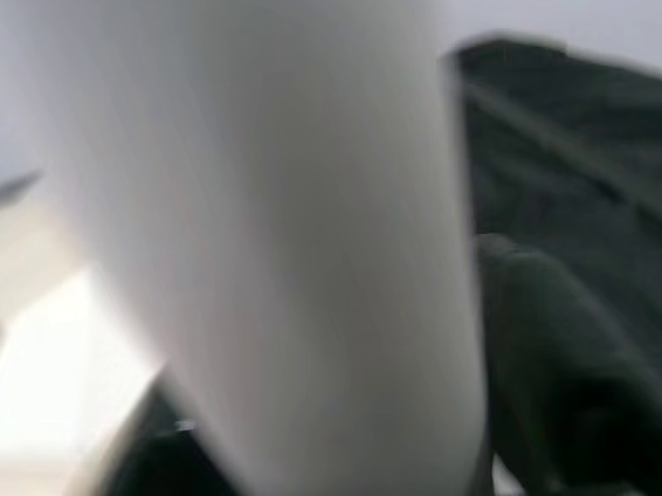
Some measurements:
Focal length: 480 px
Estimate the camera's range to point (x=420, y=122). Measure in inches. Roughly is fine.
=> 3
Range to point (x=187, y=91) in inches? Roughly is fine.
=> 2
